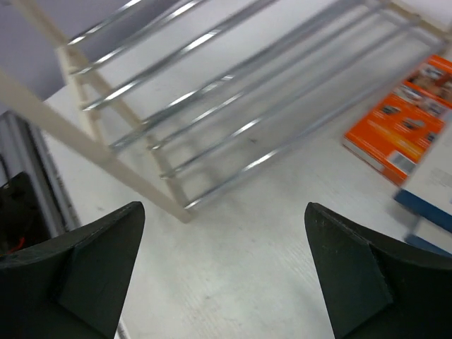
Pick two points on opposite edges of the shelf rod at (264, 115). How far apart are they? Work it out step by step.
Physical size ≈ 46.7 cm
Endpoints: (164, 178), (418, 19)
Size in the image = √((418 - 164)² + (178 - 19)²) = 300 px
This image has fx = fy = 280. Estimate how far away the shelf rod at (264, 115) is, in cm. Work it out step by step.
Distance from the camera = focal length × physical size / size in the image = 280 × 46.7 / 300 = 43.6 cm
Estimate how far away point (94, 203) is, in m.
0.441
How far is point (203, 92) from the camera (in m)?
0.269
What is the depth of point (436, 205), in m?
0.260
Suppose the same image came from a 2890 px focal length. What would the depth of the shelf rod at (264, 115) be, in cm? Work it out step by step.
Distance from the camera = focal length × physical size / size in the image = 2890 × 46.7 / 300 = 449.9 cm
